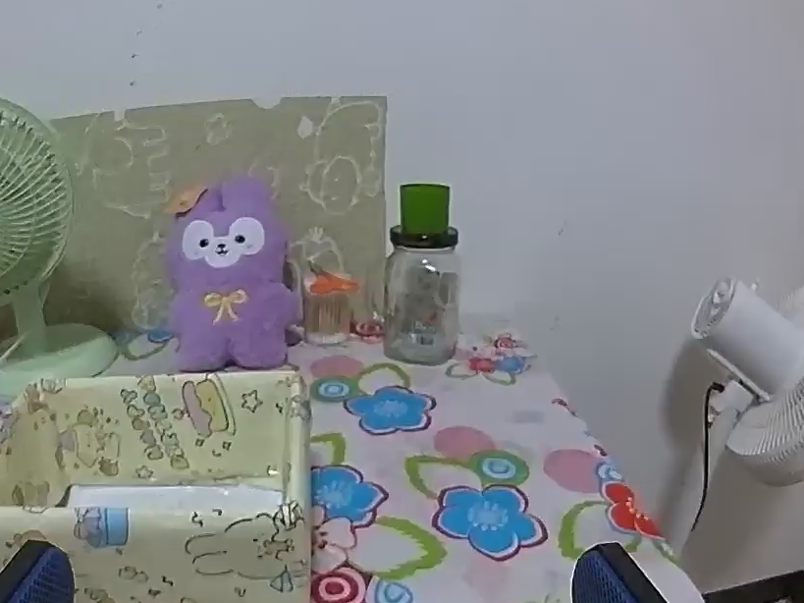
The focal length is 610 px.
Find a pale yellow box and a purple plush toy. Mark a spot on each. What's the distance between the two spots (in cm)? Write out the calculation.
Pale yellow box: pixel (219, 569), depth ≈ 28.2 cm
Purple plush toy: pixel (230, 311), depth ≈ 62.5 cm
Difference in the image plane ≈ 16.7 cm
Depth difference = 62.5 − 28.2 = 34.3 cm
Total distance = √(difference in the image plane² + depth difference²) = √(16.7² + 34.3²) = 38.1 cm
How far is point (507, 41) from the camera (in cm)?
62.9
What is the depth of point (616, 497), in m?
0.420
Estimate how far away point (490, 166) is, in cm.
69.6
